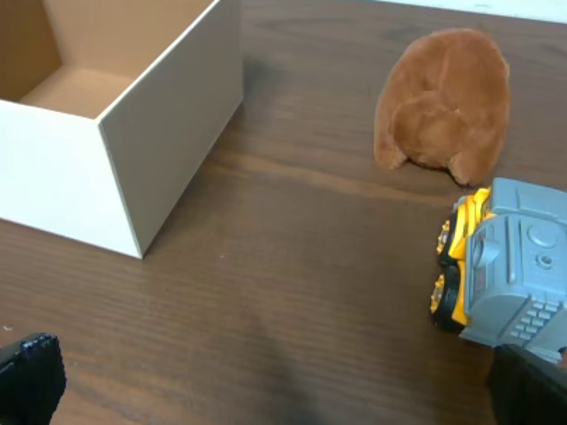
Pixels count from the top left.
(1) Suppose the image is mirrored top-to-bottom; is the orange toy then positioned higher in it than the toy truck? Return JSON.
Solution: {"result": "no"}
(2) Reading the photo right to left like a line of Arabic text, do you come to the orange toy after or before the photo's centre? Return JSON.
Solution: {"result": "before"}
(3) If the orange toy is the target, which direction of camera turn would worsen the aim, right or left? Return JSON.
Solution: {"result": "left"}
